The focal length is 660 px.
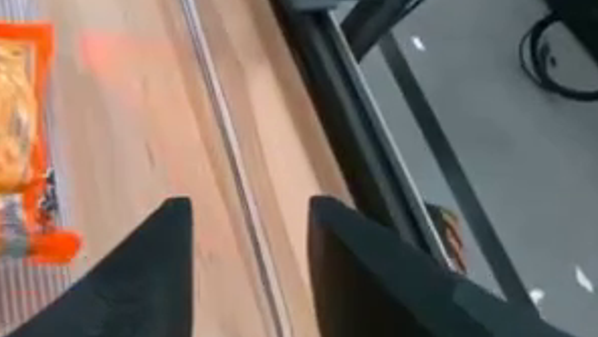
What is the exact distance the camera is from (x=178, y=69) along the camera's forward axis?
0.314 meters

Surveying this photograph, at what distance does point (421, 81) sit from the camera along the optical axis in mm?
1814

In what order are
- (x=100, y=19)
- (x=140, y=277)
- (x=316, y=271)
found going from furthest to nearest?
(x=100, y=19) > (x=316, y=271) > (x=140, y=277)

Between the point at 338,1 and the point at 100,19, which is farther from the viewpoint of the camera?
the point at 338,1

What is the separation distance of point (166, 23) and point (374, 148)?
0.121 m

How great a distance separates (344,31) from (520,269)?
4.542ft

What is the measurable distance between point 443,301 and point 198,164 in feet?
0.747

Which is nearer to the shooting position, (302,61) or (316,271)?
(316,271)

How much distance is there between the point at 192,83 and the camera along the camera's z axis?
1.032 ft

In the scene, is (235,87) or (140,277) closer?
(140,277)

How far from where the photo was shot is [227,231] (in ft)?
0.932

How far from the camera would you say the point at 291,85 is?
34.0cm

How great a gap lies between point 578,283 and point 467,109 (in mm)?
498

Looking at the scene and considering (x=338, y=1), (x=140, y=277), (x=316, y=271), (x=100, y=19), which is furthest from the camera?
(x=338, y=1)

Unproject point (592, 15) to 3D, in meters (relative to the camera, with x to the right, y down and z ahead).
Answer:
(0.895, -0.481, 2.144)

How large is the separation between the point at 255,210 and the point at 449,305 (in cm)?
22.4

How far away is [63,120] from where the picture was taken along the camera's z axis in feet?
0.885

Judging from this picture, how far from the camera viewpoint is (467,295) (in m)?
0.076

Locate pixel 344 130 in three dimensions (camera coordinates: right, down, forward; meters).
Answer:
(0.021, -0.019, 0.328)

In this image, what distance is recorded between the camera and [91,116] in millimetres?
278

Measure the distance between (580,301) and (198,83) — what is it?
5.129 feet

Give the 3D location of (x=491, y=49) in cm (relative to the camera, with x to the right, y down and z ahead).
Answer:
(56.6, -36.1, 204.3)

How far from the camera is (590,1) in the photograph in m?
2.132
